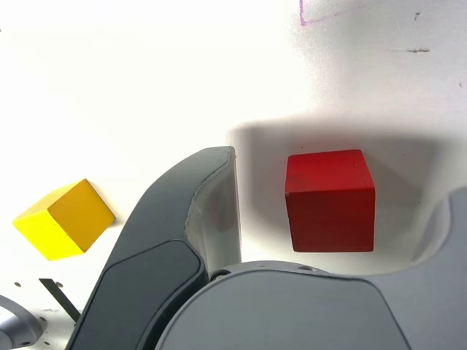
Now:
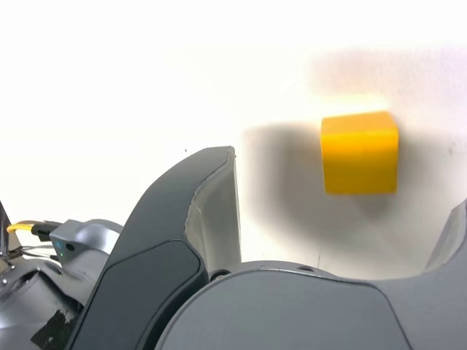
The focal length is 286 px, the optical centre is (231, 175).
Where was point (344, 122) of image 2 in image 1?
[49, 197]
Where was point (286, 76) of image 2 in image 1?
[11, 165]
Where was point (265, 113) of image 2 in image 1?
[18, 193]
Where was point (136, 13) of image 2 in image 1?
out of view
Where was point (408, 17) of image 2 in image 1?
[49, 110]
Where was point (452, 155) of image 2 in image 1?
hidden
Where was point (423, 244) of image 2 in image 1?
hidden
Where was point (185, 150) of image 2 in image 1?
out of view
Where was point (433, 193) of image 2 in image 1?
hidden
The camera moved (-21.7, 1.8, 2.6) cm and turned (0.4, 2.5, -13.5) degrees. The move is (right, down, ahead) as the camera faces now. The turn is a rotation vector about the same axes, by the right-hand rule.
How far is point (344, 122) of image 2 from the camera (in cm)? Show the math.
In image 1: (49, 197)
Lens distortion: small
Without the rotation = (49, 197) rotated by (-0.4, -2.5, 13.5) degrees = (31, 154)
Disparity in x = 31 - 344 = -313 px
Pixels from centre = 31 - 231 = -200 px
Depth = (focal length * move right - pixels from centre * move ahead) / disparity = (286 * (-21.7) - (-200) * 2.6) / (-313) = (-6206.2 - (-520)) / (-313) = -5686.2 / (-313) = 18.2 cm
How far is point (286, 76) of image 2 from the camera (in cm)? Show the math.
In image 1: (11, 165)
Lens distortion: small
Without the rotation = (11, 165) rotated by (-0.4, -2.5, 13.5) degrees = (-1, 112)
Disparity in x = -1 - 286 = -287 px
Pixels from centre = -1 - 231 = -232 px
Depth = (focal length * move right - pixels from centre * move ahead) / disparity = (286 * (-21.7) - (-232) * 2.6) / (-287) = (-6206.2 - (-603.2)) / (-287) = -5603 / (-287) = 19.5 cm
